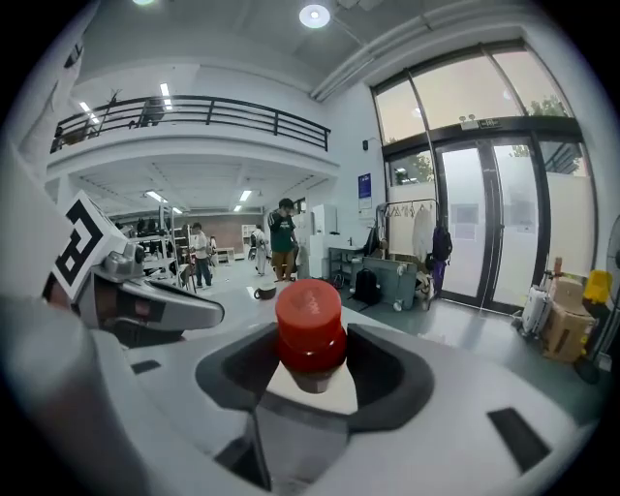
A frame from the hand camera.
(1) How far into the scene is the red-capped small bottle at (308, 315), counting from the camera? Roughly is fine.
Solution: Approximately 8 cm.
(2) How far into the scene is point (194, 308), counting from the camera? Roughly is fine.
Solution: Approximately 11 cm.
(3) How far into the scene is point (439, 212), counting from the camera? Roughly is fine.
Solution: Approximately 180 cm.
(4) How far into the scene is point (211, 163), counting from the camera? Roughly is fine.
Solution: Approximately 236 cm.
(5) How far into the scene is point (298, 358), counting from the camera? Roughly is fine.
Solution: Approximately 8 cm.
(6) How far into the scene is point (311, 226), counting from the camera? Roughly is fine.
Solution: Approximately 352 cm.
